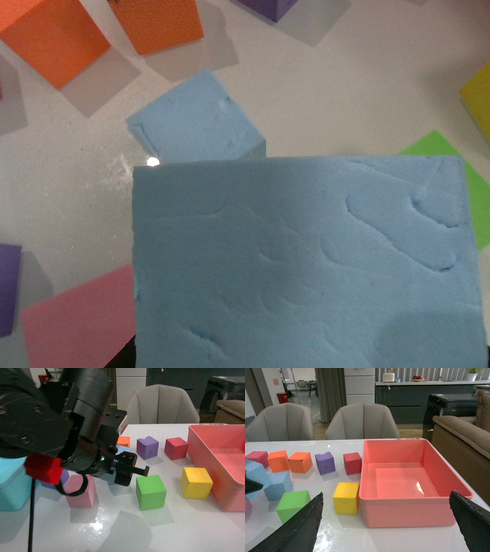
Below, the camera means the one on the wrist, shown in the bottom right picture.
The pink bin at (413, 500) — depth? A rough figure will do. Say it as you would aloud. thirty-two centimetres
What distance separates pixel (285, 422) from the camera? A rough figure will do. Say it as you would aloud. one hundred eight centimetres
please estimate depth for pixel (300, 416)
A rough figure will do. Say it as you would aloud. one hundred five centimetres
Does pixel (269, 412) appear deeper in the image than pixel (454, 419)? no
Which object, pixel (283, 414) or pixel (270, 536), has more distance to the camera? pixel (283, 414)
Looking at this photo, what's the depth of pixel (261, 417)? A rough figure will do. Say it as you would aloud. one hundred four centimetres
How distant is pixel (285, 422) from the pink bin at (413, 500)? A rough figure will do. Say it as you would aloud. one hundred nine centimetres
